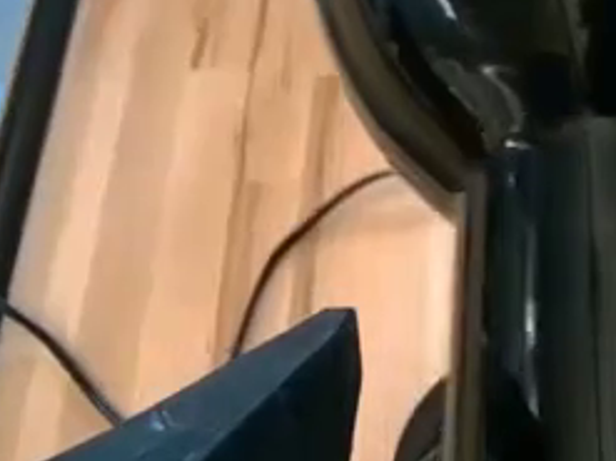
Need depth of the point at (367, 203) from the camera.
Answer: 462 millimeters
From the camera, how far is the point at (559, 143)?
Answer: 104 millimeters
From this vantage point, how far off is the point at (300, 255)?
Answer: 467 millimeters
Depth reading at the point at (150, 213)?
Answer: 515 millimeters
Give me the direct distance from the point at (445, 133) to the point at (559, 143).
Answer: 18 millimeters
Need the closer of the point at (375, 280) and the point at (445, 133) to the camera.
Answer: the point at (445, 133)
